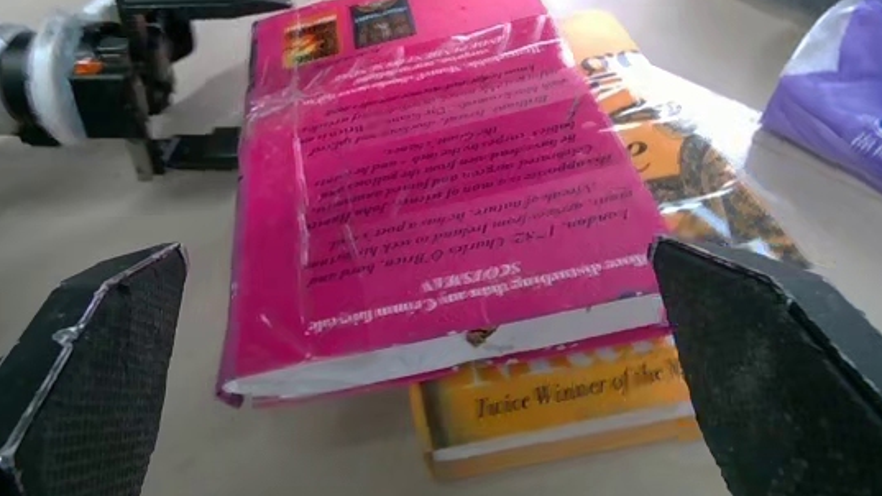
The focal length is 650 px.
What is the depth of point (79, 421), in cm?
6.6
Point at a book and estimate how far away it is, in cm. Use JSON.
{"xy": [449, 211], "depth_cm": 22.4}
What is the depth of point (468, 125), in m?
0.248
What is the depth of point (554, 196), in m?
0.219
